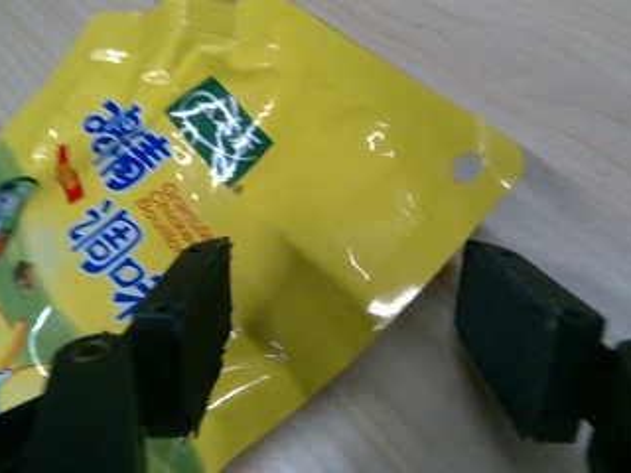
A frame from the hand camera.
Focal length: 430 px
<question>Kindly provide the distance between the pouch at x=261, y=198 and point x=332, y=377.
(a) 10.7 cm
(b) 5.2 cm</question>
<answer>b</answer>
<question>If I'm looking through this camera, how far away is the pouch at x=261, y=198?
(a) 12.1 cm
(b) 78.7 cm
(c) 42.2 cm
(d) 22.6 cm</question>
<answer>a</answer>
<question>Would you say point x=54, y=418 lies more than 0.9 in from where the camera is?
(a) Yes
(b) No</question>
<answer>a</answer>
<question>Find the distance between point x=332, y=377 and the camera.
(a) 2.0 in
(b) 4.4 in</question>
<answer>b</answer>
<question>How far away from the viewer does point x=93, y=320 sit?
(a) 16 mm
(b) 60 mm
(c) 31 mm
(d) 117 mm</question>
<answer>d</answer>
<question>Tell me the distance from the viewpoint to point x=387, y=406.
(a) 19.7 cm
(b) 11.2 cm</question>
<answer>b</answer>
